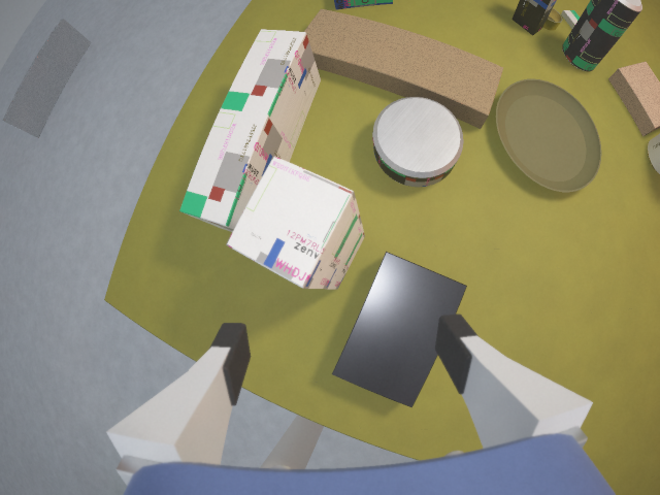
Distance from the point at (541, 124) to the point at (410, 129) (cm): 16.2 cm
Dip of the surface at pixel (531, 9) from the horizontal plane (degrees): 90°
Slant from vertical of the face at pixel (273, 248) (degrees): 90°
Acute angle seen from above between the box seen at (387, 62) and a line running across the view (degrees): 26°
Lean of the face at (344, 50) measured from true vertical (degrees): 90°
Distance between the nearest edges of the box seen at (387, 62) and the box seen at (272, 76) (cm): 1.4 cm
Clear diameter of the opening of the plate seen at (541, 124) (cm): 13.2 cm
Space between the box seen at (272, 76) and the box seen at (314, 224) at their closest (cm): 3.9 cm
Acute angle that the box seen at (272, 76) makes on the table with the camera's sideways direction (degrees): 72°
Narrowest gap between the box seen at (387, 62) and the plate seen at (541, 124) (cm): 0.6 cm
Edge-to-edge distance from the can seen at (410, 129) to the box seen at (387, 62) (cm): 1.0 cm
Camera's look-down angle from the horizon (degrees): 79°
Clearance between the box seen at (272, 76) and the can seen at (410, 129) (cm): 7.7 cm
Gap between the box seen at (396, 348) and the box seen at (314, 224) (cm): 2.5 cm
